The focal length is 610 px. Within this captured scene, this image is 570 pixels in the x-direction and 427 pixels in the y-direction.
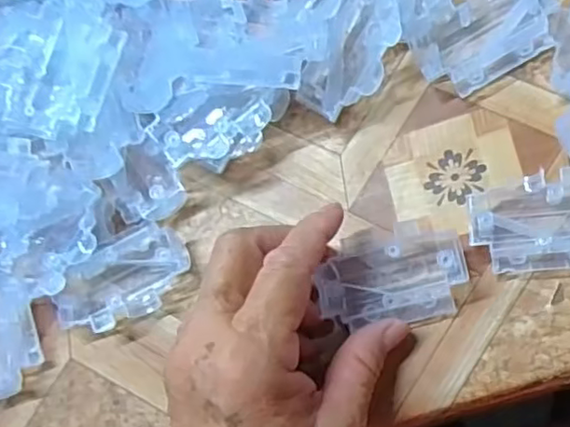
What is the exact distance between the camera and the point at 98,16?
33.0 centimetres

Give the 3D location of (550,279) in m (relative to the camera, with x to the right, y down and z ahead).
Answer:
(0.121, 0.029, 0.260)

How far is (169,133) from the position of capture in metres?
0.32

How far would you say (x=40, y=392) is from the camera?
1.107 ft

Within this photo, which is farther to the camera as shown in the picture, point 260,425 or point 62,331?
point 62,331

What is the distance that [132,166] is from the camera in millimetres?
343

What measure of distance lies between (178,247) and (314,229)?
91 millimetres

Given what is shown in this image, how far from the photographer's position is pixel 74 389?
1.085ft

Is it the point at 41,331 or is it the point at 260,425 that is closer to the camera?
the point at 260,425

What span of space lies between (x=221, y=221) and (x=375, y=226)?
0.08 metres

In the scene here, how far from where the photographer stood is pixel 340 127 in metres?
0.32

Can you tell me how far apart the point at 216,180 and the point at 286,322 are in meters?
0.12

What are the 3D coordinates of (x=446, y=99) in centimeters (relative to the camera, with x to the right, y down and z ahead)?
(8.0, -5.6, 30.1)

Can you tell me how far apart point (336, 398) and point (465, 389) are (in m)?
0.06

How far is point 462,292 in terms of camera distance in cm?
27.4

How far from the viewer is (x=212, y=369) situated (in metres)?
0.23

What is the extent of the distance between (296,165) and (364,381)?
0.387 feet

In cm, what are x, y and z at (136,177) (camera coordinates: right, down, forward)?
(-7.1, -1.6, 34.2)

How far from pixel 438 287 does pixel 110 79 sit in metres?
0.18

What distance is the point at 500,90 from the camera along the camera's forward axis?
0.29 metres
